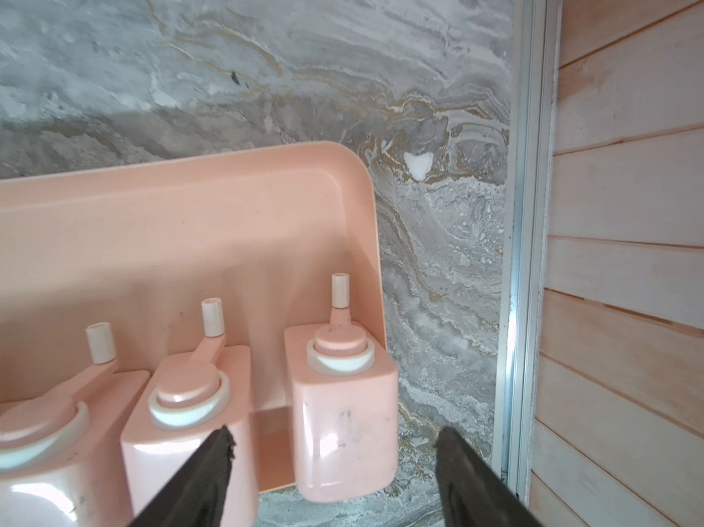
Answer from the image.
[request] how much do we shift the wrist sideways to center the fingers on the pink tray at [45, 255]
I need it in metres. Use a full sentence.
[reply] I need to move sideways to line up with the pink tray at [45, 255], and the move is 0.170 metres to the left.
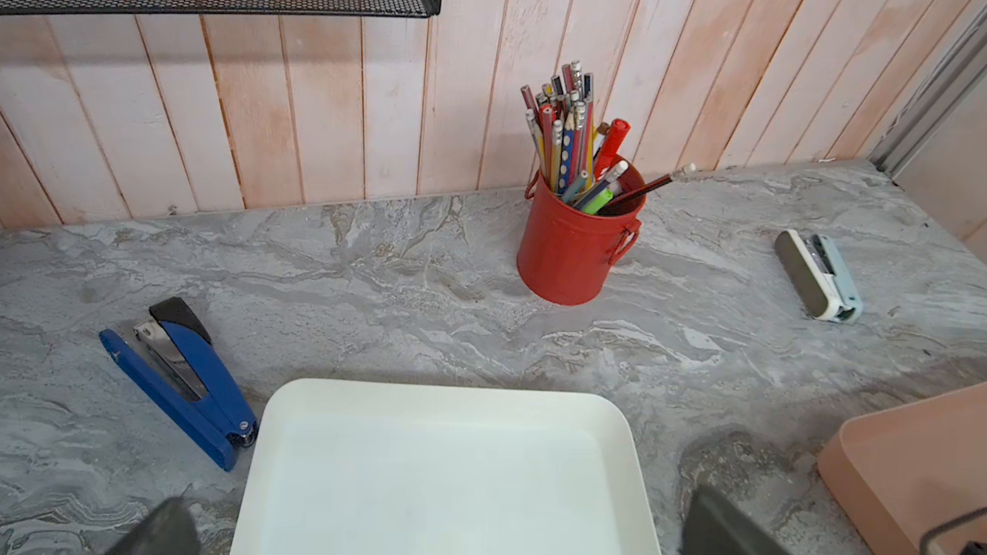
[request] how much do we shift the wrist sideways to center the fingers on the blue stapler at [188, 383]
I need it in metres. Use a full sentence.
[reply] I need to move sideways to line up with the blue stapler at [188, 383], and the move is 0.190 metres to the left.
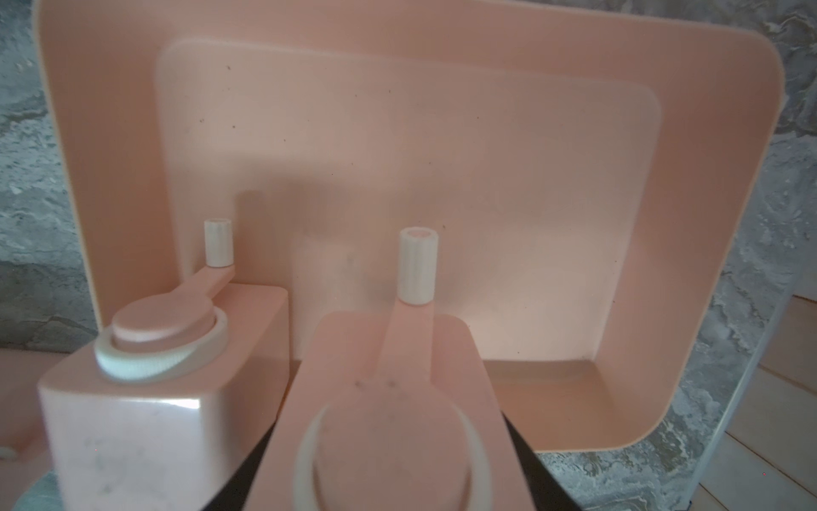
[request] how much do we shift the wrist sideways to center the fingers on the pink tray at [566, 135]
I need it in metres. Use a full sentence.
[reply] I need to move sideways to line up with the pink tray at [566, 135], and the move is 0.091 metres to the right.
